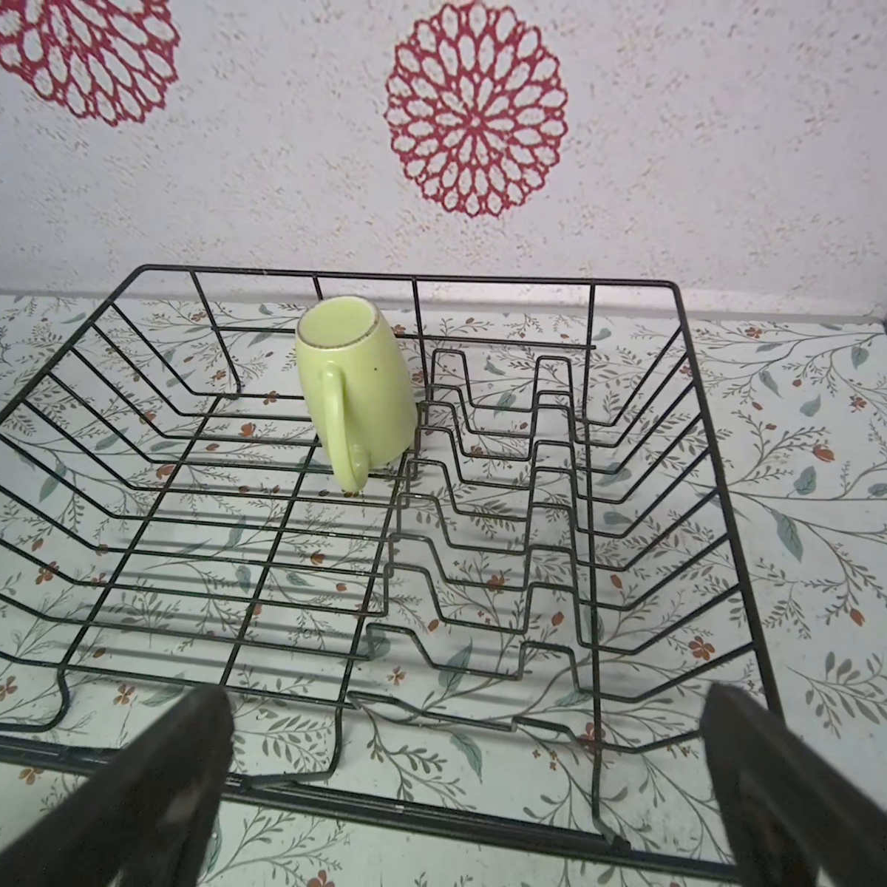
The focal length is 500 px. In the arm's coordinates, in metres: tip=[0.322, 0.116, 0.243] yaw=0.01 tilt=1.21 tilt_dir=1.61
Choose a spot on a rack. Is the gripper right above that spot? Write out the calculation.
Rack: at (497, 617)
Where the gripper would land: (510, 852)
Error right in the image ≈ -0.003 m
Error up in the image ≈ 0.119 m
Image right, in the arm's axes = (cos(yaw), sin(yaw)) = (cos(0.01), sin(0.01)) = (1.000, 0.010)
Image up, in the arm's axes = (-sin(yaw), cos(yaw)) = (-0.010, 1.000)
Move = error right * image right + error up * image up = -0.003 * (1.000, 0.010) + 0.119 * (-0.010, 1.000) = (-0.004, 0.119) m
New position = tip + move = (0.322, 0.116) + (-0.004, 0.119) = (0.318, 0.235) m
Distance to move = sqrt((-0.004)^2 + 0.119^2) = 0.119 m
Lined up (within 0.02 m)? 0.119 >= 0.02, so no
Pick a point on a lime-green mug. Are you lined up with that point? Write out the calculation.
Lime-green mug: at (353, 374)
Where the gripper would land: (510, 852)
Error right in the image ≈ -0.091 m
Error up in the image ≈ 0.230 m
Image right, in the arm's axes = (cos(yaw), sin(yaw)) = (cos(0.01), sin(0.01)) = (1.000, 0.010)
Image up, in the arm's axes = (-sin(yaw), cos(yaw)) = (-0.010, 1.000)
Move = error right * image right + error up * image up = -0.091 * (1.000, 0.010) + 0.230 * (-0.010, 1.000) = (-0.093, 0.229) m
New position = tip + move = (0.322, 0.116) + (-0.093, 0.229) = (0.229, 0.345) m
Distance to move = sqrt((-0.093)^2 + 0.229^2) = 0.247 m
Lined up (within 0.02 m)? 0.247 >= 0.02, so no
